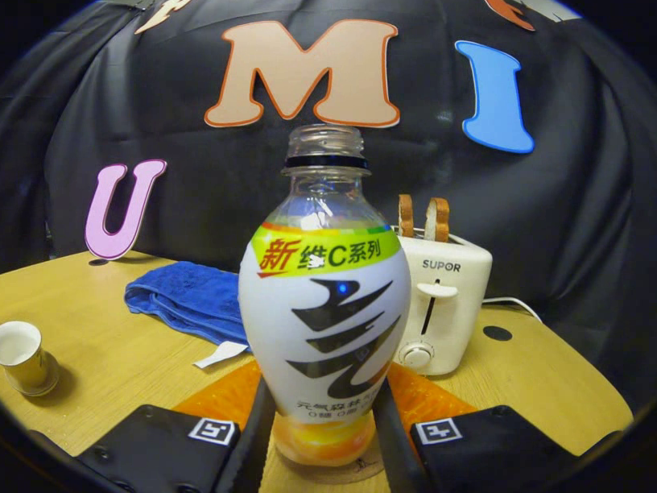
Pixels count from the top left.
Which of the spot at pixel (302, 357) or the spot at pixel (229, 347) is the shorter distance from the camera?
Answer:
spot at pixel (302, 357)
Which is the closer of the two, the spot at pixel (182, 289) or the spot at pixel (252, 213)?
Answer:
spot at pixel (182, 289)
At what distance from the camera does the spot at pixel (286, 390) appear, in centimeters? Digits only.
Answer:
8.2
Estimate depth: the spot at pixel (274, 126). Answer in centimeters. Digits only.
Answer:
47.1
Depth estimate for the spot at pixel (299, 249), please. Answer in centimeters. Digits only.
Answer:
7.0
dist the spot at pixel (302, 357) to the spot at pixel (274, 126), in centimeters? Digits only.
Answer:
52.0
